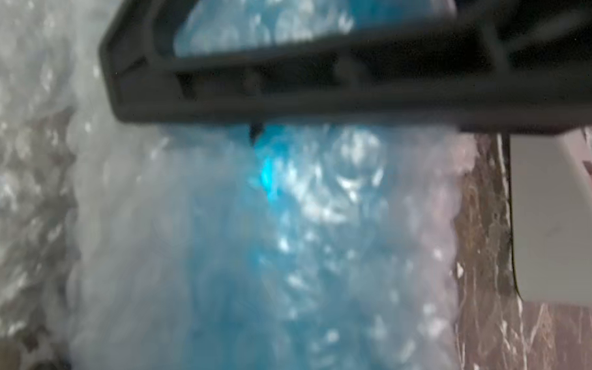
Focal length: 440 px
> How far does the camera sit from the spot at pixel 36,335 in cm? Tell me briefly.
About 9.4 centimetres from the camera.
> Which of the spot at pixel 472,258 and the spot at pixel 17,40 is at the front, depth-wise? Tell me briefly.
The spot at pixel 17,40 is nearer the lens.
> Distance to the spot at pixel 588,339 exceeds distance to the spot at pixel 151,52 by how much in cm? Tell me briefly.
Depth difference is 31.7 centimetres.
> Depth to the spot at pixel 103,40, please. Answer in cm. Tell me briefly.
The depth is 7.7 centimetres.
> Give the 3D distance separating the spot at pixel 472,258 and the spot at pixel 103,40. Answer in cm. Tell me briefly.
~22.1 centimetres
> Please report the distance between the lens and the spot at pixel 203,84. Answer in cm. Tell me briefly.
It's roughly 6.9 centimetres from the lens.
